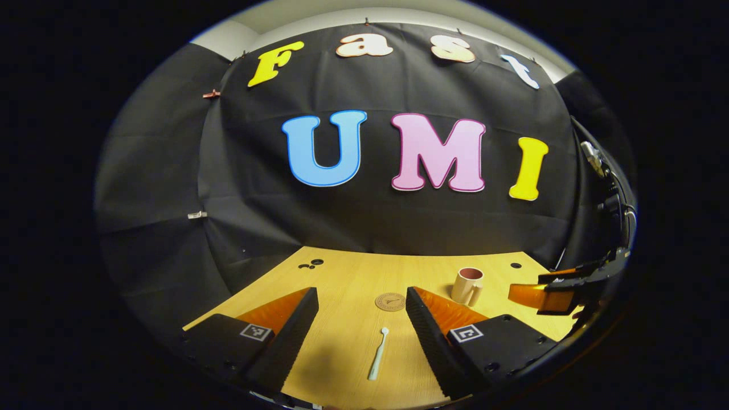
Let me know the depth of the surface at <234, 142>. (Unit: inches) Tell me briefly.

Estimated at 25.5 in.

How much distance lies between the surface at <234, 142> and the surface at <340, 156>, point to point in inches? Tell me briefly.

Roughly 21.5 in in a straight line.

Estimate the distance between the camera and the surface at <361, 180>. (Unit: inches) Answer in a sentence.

The depth is 25.7 in.

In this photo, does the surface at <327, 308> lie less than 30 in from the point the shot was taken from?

yep

